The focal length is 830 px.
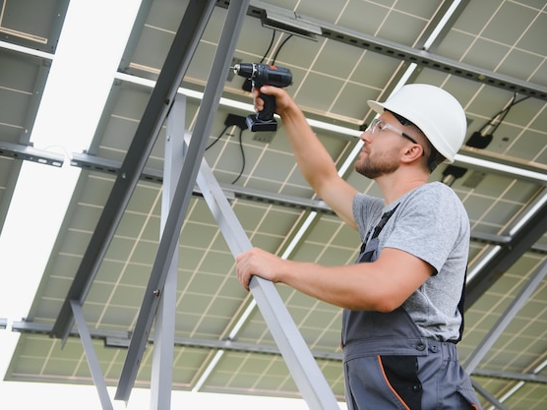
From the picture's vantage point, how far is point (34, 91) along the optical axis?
6.52 metres

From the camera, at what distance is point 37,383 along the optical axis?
351 inches

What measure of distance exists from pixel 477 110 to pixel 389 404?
5065 millimetres

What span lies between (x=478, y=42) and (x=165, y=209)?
3204 mm

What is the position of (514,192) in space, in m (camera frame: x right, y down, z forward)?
(2.42, -0.13, 8.35)

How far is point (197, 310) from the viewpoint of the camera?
28.3 ft

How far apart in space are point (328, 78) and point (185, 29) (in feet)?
4.71

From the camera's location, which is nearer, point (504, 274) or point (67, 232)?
point (67, 232)

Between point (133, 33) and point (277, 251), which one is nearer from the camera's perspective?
point (133, 33)

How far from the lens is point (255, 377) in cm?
962

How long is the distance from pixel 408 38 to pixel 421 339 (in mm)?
4352

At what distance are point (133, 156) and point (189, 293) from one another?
198 cm

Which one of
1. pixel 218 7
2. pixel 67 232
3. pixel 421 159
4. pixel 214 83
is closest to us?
pixel 421 159

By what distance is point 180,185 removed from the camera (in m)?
5.10

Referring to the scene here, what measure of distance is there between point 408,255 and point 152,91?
402 cm

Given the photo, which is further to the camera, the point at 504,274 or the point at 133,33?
the point at 504,274

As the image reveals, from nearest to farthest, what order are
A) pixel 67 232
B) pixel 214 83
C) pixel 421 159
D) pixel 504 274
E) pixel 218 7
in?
pixel 421 159 < pixel 214 83 < pixel 218 7 < pixel 67 232 < pixel 504 274

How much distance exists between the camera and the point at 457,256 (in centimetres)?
316

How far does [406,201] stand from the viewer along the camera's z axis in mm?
3175

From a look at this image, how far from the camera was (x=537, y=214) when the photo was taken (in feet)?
27.7

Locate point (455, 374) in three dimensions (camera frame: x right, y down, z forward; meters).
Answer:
(0.68, 0.63, 3.10)

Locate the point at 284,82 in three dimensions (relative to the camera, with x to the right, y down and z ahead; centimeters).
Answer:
(6, -62, 416)

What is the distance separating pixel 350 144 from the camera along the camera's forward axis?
295 inches
